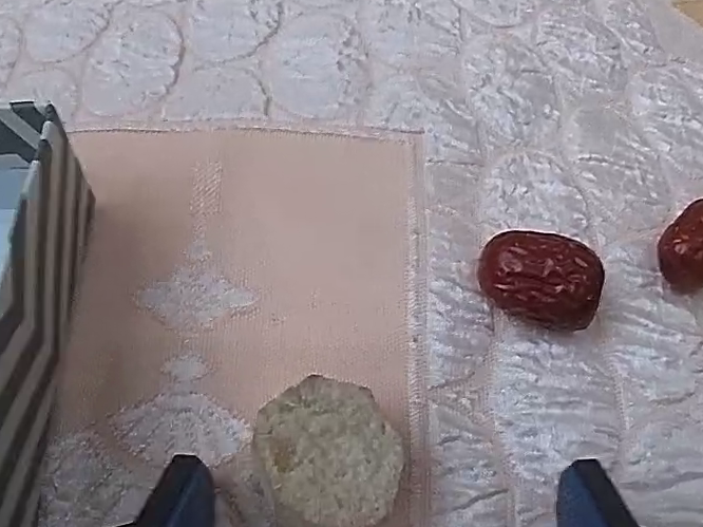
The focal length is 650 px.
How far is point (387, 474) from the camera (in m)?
0.11
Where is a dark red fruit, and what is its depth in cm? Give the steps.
Position in the image: (535, 276)
Opposite edges: (481, 257), (599, 295)
Apparent size = sqrt((599 - 481)^2 + (295 - 257)^2) = 124 px
Physical size ≈ 2.7 cm
Distance = focal length * physical size / apparent size = 650 * 2.7 / 124 = 14.2 cm
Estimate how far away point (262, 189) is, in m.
0.15
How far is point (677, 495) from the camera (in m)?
0.13
